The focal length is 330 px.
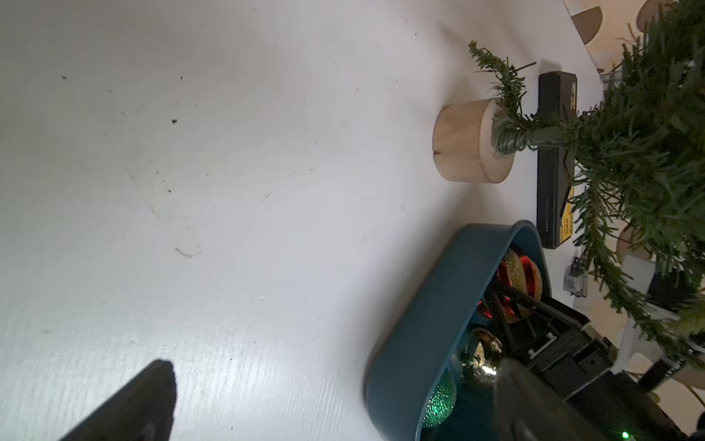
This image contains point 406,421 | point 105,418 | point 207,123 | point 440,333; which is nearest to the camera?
point 105,418

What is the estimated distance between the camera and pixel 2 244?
0.424 feet

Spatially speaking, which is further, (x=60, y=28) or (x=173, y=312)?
(x=173, y=312)

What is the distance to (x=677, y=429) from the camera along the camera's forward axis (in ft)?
0.888

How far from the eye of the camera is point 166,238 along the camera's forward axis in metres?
0.171

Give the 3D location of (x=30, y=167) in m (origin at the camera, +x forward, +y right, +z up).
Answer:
(0.131, -0.140, 0.022)

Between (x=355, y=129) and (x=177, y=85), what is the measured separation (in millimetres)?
128

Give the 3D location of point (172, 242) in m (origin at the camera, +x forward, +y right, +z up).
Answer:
(0.173, -0.099, -0.011)

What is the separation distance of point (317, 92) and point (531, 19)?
39.9 cm

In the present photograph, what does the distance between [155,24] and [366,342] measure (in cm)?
25.8

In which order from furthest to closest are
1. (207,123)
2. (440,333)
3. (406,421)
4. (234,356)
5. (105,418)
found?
(440,333), (406,421), (234,356), (207,123), (105,418)

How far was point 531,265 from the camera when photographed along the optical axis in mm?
376

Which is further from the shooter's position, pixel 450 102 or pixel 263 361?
pixel 450 102

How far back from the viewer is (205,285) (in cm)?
18.8

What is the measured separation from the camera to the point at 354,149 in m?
0.252

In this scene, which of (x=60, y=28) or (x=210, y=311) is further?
(x=210, y=311)

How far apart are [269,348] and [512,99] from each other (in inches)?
10.84

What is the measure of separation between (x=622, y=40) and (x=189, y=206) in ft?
2.562

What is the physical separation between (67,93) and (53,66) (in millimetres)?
11

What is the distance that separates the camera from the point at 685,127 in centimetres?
17.8

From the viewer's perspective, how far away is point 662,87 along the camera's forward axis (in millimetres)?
188

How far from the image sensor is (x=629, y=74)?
21.3 centimetres

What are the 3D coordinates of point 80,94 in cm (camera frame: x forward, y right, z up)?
(13.8, -12.5, 5.4)
